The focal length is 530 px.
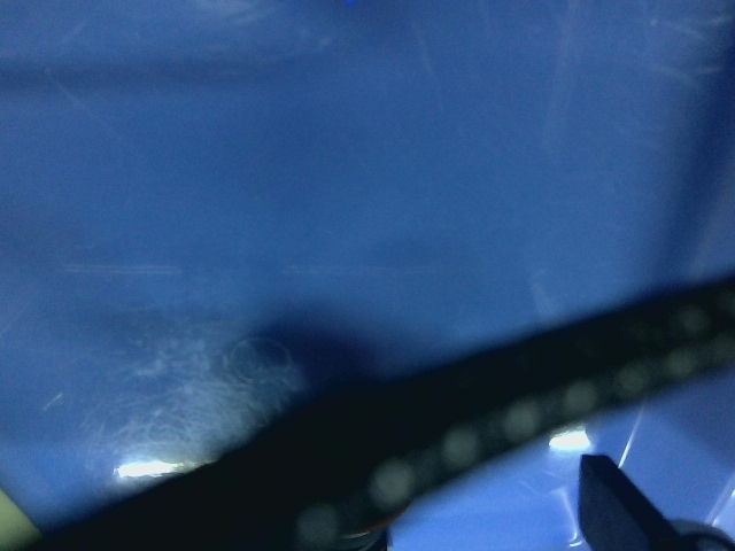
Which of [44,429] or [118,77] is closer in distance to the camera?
[118,77]

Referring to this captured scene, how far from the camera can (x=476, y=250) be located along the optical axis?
12.9 cm

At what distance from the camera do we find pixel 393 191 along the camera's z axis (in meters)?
0.12

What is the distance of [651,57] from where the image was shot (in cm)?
10.6

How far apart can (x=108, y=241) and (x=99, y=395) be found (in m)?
0.05

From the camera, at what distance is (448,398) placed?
91 mm

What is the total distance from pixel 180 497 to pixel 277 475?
0.69 inches

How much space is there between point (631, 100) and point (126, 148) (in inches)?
4.11

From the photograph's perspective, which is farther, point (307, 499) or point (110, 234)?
point (110, 234)

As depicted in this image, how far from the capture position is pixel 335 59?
0.334 feet

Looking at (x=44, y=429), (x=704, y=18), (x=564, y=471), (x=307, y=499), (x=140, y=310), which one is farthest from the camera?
(x=564, y=471)

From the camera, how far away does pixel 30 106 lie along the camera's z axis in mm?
103

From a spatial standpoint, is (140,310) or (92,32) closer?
(92,32)

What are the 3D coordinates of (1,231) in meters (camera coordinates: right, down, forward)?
(-0.082, -0.010, 0.117)

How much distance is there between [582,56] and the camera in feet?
0.34

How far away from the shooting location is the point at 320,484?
0.08 m

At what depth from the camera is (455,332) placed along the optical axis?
143 millimetres

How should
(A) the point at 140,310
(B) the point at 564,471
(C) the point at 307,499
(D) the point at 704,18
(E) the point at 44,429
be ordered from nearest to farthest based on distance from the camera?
(C) the point at 307,499 < (D) the point at 704,18 < (A) the point at 140,310 < (E) the point at 44,429 < (B) the point at 564,471

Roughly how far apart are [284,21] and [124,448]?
131 mm

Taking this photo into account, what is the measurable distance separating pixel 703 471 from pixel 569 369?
0.469 ft

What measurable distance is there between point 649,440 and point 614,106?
118mm

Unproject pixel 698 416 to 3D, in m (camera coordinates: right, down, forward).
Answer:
(0.105, 0.044, 0.171)

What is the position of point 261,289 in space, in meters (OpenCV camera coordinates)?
(-0.027, 0.003, 0.131)
